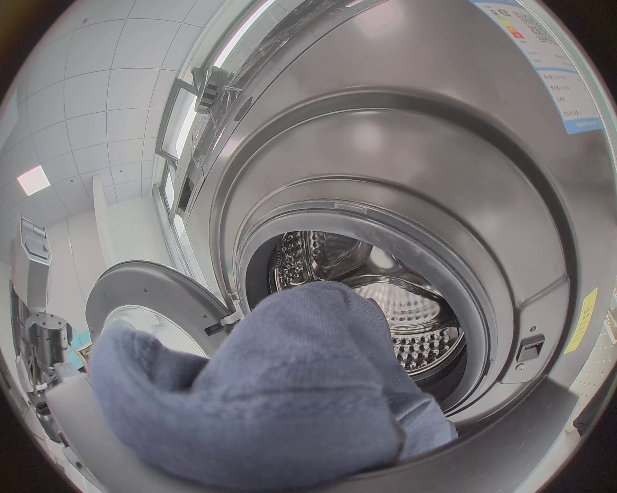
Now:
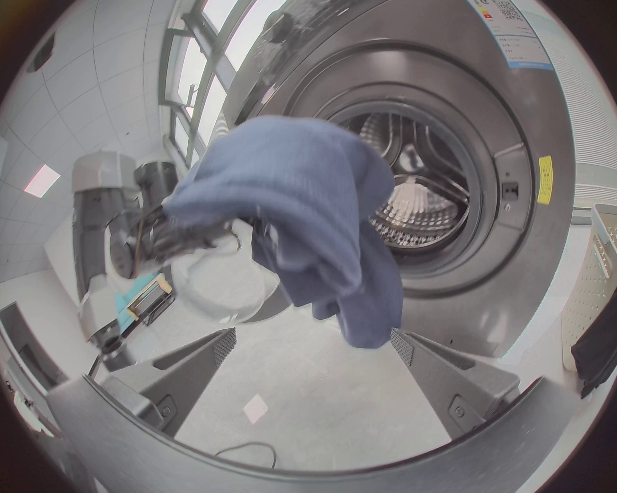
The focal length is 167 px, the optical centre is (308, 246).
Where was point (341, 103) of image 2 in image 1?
[272, 208]
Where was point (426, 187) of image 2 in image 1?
[403, 286]
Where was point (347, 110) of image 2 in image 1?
[277, 221]
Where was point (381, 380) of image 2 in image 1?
out of view
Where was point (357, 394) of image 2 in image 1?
out of view
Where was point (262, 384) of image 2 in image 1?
out of view
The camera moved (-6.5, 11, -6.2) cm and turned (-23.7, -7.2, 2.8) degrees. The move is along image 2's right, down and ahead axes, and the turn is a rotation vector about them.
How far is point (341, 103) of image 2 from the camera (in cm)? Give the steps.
Same point in image 1: (272, 208)
Lens distortion: too large to triangulate
Estimated depth ≈ 18.7 cm
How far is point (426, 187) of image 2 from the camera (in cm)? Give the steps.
Same point in image 1: (403, 286)
Lens distortion: too large to triangulate
Estimated depth ≈ 42.0 cm
